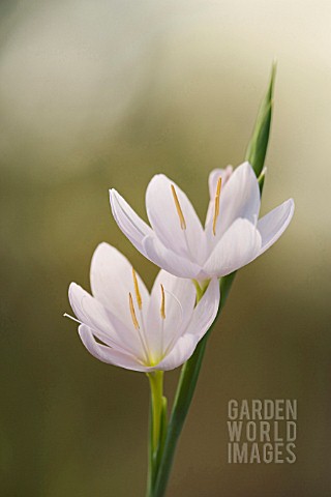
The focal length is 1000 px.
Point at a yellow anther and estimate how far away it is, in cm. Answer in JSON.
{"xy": [216, 205], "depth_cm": 30.1}
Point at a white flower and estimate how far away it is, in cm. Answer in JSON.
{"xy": [217, 233], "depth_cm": 29.9}
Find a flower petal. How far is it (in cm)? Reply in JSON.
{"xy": [193, 328], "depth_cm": 28.8}
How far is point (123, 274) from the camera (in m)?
0.318
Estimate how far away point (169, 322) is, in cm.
30.0
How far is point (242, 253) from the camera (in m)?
0.278
